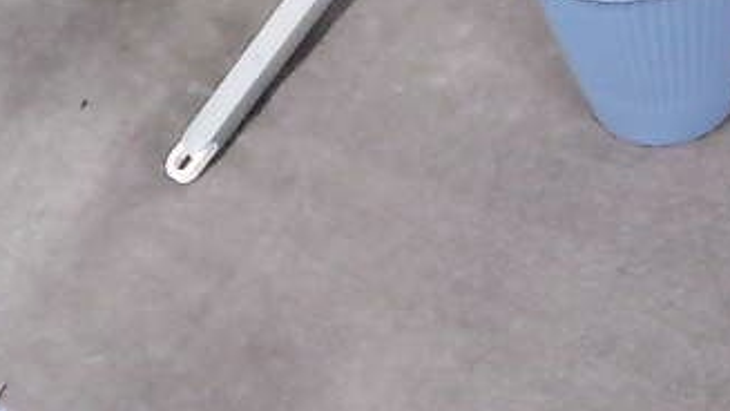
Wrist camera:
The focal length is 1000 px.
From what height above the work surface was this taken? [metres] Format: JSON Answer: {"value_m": 0.356}
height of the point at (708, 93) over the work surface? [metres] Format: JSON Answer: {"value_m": 0.038}
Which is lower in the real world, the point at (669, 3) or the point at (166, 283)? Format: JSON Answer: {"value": "point at (166, 283)"}
